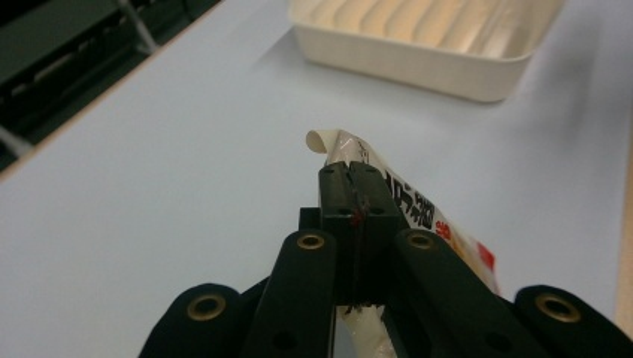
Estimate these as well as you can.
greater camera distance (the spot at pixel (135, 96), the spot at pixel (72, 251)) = spot at pixel (135, 96)
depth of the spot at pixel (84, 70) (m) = 1.774
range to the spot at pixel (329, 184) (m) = 0.092
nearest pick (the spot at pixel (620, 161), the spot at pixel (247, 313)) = spot at pixel (247, 313)
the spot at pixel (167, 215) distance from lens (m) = 0.268
